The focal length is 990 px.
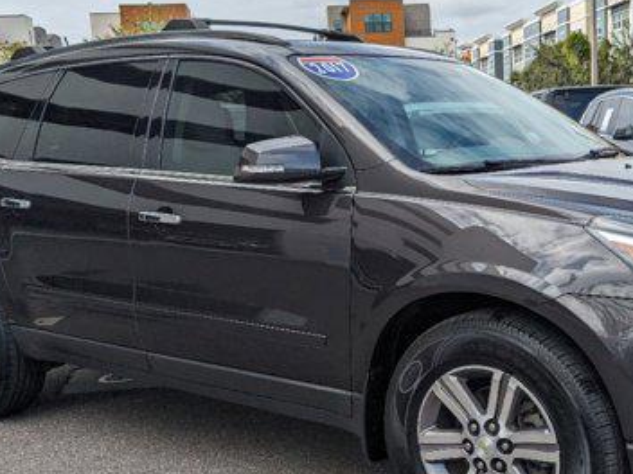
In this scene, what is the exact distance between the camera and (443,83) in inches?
164

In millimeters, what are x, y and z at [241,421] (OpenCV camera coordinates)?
(-363, 902, 4884)

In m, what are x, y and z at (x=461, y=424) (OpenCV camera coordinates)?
(0.46, 0.60, 3.14)

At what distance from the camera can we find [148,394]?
218 inches

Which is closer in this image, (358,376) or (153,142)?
(358,376)

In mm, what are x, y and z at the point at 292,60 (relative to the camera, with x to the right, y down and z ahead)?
(-90, -683, 3891)

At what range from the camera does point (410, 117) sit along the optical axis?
3.74 metres

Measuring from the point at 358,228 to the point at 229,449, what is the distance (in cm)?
156

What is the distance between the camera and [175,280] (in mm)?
4001

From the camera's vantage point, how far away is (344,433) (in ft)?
15.1

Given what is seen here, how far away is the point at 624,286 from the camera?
2763 millimetres

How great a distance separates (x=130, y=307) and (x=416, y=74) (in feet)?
5.05

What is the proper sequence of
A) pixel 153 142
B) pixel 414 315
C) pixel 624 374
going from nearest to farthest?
pixel 624 374 < pixel 414 315 < pixel 153 142

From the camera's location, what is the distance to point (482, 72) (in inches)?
188

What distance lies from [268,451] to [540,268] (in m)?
1.94

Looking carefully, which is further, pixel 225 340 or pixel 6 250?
pixel 6 250

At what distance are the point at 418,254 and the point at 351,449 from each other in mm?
1475

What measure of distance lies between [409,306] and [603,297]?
0.71 m

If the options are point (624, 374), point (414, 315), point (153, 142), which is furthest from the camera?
point (153, 142)

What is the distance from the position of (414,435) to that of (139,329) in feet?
4.80

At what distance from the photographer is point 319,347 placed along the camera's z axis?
11.6 ft

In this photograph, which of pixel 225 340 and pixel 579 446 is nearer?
pixel 579 446

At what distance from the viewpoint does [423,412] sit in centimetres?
321
